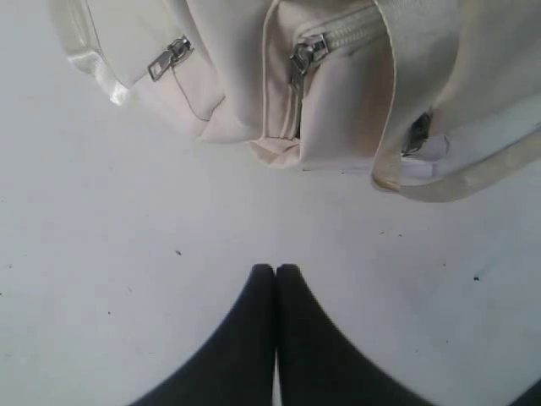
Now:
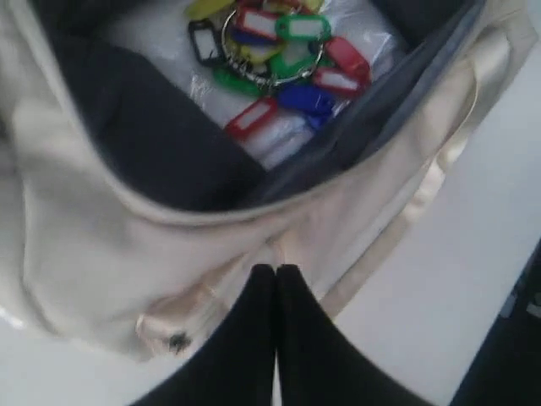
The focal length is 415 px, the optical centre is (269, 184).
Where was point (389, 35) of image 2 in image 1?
out of view
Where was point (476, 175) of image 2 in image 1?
out of view
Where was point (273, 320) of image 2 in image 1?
on the gripper
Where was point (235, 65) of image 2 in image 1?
out of view
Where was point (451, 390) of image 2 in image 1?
out of view
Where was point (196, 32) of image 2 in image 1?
out of view
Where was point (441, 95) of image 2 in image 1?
out of view
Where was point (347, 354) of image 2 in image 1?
on the gripper
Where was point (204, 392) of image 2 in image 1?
on the gripper
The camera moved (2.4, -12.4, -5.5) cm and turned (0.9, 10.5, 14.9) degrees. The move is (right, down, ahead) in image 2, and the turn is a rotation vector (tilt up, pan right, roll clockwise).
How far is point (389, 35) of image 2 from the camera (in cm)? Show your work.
In image 1: out of view, so can't triangulate
Depth ~ 38.2 cm
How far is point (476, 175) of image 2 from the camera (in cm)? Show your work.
In image 1: out of view, so can't triangulate
Depth ~ 41.7 cm
